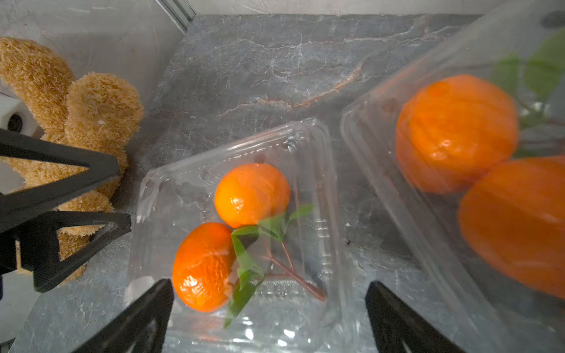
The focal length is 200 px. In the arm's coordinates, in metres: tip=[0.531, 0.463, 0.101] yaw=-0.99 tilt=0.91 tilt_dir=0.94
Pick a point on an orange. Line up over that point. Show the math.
Orange: pixel (458, 120)
Where the gripper would land: (312, 277)
Error right in the picture ≈ 0.091 m
Error up in the picture ≈ 0.072 m
Picture right, in the arm's axes = (cos(yaw), sin(yaw)) = (cos(-0.99), sin(-0.99)) = (0.549, -0.836)
Picture up, in the arm's axes = (-sin(yaw), cos(yaw)) = (0.836, 0.549)
Move = error right × picture right + error up × picture up = 0.091 × (0.549, -0.836) + 0.072 × (0.836, 0.549) = (0.110, -0.037) m
Goal = tip + move = (0.531, 0.463) + (0.110, -0.037) = (0.641, 0.426) m
Length of the move = √(0.110² + (-0.037)²) = 0.116 m
Lined up before the move (within 0.02 m)? 0.116 ≥ 0.02, so no
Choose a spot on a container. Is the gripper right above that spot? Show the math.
Container: pixel (285, 321)
Where the gripper would land: (312, 277)
Error right in the picture ≈ -0.025 m
Error up in the picture ≈ -0.030 m
Picture right, in the arm's axes = (cos(yaw), sin(yaw)) = (cos(-0.99), sin(-0.99)) = (0.549, -0.836)
Picture up, in the arm's axes = (-sin(yaw), cos(yaw)) = (0.836, 0.549)
Move = error right × picture right + error up × picture up = -0.025 × (0.549, -0.836) + (-0.030) × (0.836, 0.549) = (-0.039, 0.004) m
Goal = tip + move = (0.531, 0.463) + (-0.039, 0.004) = (0.492, 0.467) m
Length of the move = √((-0.039)² + 0.004²) = 0.039 m
Lined up (within 0.02 m)? 0.039 ≥ 0.02, so no
